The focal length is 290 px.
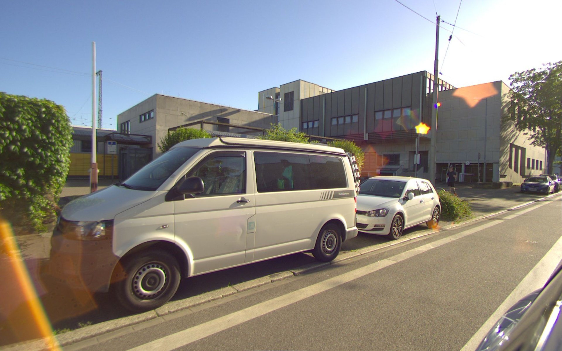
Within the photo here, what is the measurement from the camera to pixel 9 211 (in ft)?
17.4

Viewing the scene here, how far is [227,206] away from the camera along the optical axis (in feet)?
12.4

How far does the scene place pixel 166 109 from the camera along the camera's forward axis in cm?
2288

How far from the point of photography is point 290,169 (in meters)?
4.52

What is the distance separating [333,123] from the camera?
4618cm

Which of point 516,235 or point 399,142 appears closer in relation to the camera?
point 516,235

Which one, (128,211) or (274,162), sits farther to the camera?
(274,162)

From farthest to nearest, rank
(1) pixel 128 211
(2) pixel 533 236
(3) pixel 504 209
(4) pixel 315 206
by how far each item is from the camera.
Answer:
(3) pixel 504 209 > (2) pixel 533 236 > (4) pixel 315 206 > (1) pixel 128 211

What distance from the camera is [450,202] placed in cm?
1053

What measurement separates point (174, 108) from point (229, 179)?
20.9 metres

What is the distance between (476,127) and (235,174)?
129ft

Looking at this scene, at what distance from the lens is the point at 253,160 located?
4.18 metres

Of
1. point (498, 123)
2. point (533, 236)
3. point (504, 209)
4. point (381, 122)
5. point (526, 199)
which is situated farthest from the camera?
point (381, 122)

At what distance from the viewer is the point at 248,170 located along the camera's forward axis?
400cm

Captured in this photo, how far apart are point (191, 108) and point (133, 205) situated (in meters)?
22.5

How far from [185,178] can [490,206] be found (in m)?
15.1

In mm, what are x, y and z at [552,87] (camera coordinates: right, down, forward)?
(27567, -8129, 29072)

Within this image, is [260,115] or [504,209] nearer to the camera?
[504,209]

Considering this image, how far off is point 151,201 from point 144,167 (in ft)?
3.09

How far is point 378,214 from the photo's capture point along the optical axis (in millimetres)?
6679

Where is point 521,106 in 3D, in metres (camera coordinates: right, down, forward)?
(27.58, -7.09, 32.83)

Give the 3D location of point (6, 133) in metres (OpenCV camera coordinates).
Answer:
(-4.71, -0.65, 5.05)

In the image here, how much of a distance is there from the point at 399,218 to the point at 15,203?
26.1 ft
